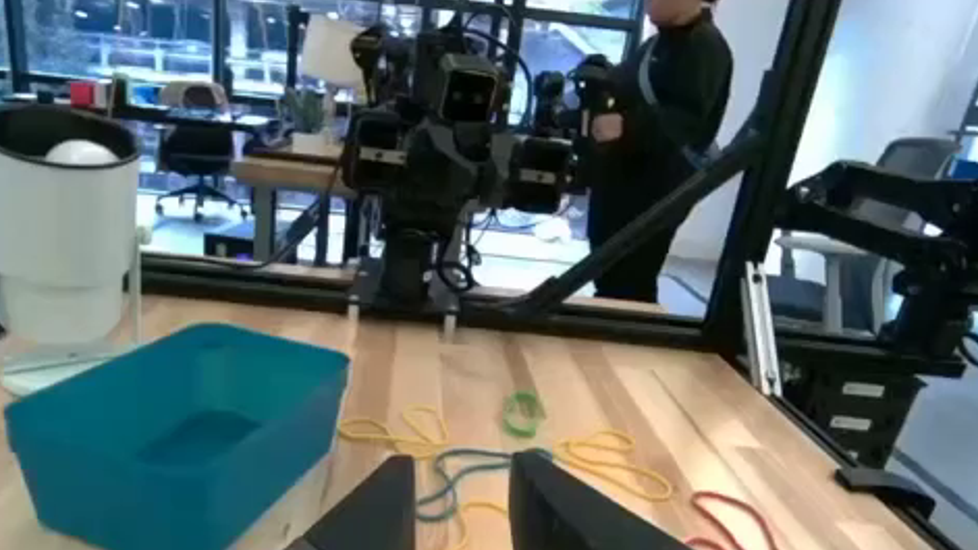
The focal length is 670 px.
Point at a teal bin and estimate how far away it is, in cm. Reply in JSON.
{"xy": [165, 445], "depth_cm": 45.7}
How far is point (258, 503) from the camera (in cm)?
38.7
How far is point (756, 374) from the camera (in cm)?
68.1
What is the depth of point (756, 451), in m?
0.544
